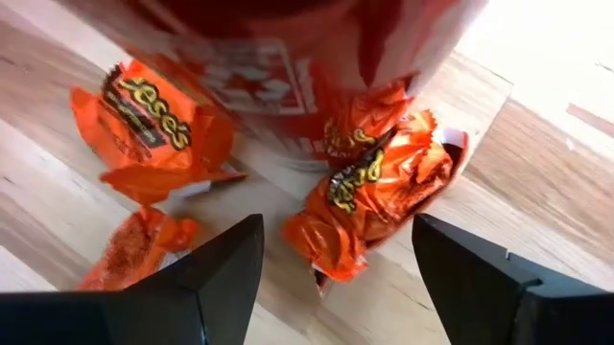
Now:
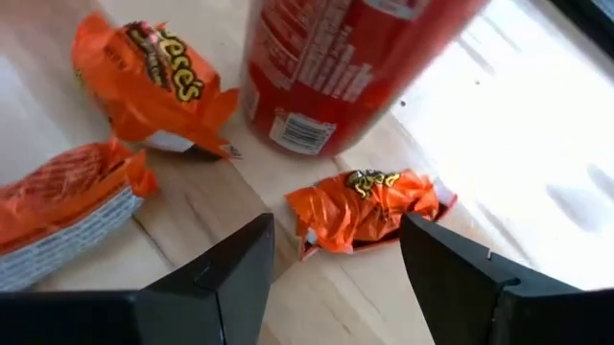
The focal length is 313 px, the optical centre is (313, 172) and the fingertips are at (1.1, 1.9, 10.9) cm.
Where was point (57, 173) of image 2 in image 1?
[120, 250]
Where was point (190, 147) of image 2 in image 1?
[210, 183]
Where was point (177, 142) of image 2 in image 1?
[196, 187]
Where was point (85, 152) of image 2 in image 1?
[130, 226]
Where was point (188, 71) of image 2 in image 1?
[169, 117]
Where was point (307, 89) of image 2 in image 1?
[269, 117]
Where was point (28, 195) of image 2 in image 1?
[111, 273]
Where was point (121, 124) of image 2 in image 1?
[138, 200]
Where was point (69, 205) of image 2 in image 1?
[137, 278]
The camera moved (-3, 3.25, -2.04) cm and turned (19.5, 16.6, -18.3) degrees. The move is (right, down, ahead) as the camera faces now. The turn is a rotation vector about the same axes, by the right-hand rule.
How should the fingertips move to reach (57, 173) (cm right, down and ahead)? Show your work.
Match in image 1: (120, 250)
Lens distortion: small
Corrected for the turn = (120, 250) rotated by (-19.5, -16.6, 18.3) degrees = (-130, 304)
Disparity in x = -130 − 57 = -187 px
Pixels from centre = -130 − 313 = -443 px
Depth = (focal length × move right − pixels from centre × move ahead) ÷ disparity = (313 × (-3) − (-443) × (-2.04)) ÷ (-187) = (-939 − 903.72) ÷ (-187) = -1842.72 ÷ (-187) = 9.9 cm
Right of the camera ≈ -8.2 cm
Down from the camera ≈ 0.0 cm
From the fingertips = (right, down, depth) − fingertips = (-8.2, 0.0, 9.9) − (1.1, 1.9, 10.9) = (-9.3, -1.9, -1.0) cm
Between the fingers? no
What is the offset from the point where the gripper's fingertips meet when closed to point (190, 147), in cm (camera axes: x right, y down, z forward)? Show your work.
Match in image 1: (210, 183)
Lens distortion: small
Corrected for the turn = (210, 183) rotated by (-19.5, -16.6, 18.3) degrees = (69, 246)
Disparity in x = 69 − 190 = -121 px
Pixels from centre = 69 − 313 = -244 px
Depth = (focal length × move right − pixels from centre × move ahead) ÷ disparity = (313 × (-3) − (-244) × (-2.04)) ÷ (-121) = (-939 − 497.76) ÷ (-121) = -1436.76 ÷ (-121) = 11.9 cm
Right of the camera = (x − centre x) × depth ÷ focal length = (190 − 313) × 11.9 ÷ 313 = -4.7 cm
Down from the camera = (y − centre y) × depth ÷ focal length = (147 − 172) × 11.9 ÷ 313 = -1.0 cm
From the fingertips = (right, down, depth) − fingertips = (-4.7, -1.0, 11.9) − (1.1, 1.9, 10.9) = (-5.8, -2.9, 1.0) cm
Between the fingers? no
